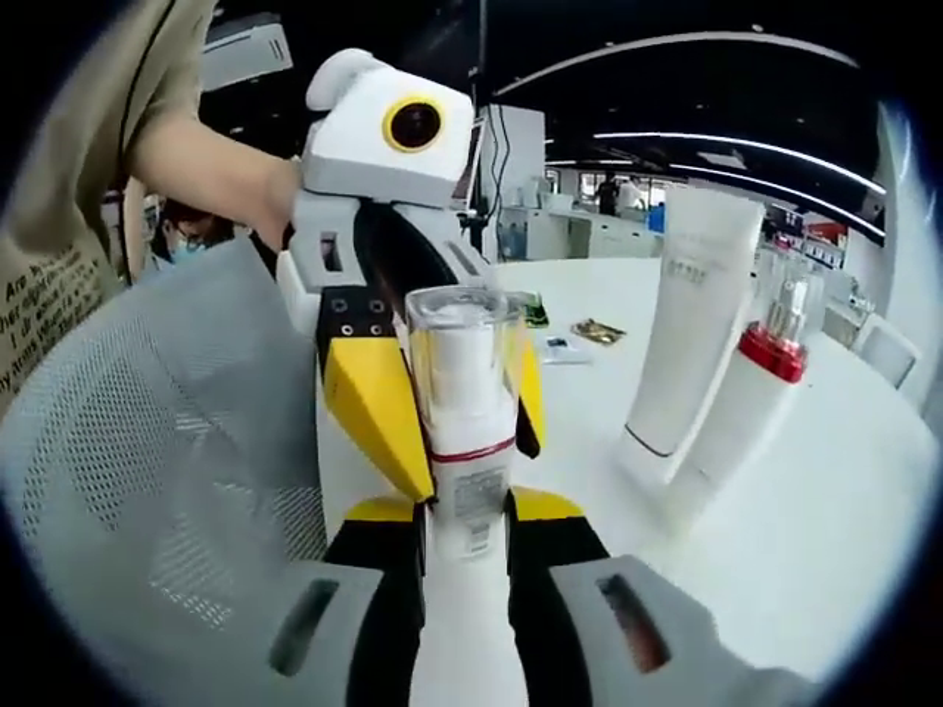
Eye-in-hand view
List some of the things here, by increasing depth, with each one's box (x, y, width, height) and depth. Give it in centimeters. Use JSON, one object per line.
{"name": "white squeeze tube", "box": [405, 286, 120, 274], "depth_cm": 6.9}
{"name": "white squeeze tube", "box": [617, 187, 148, 305], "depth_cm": 11.2}
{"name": "white small packet", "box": [536, 334, 56, 31], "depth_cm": 35.4}
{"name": "green packet", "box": [513, 292, 37, 36], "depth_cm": 44.1}

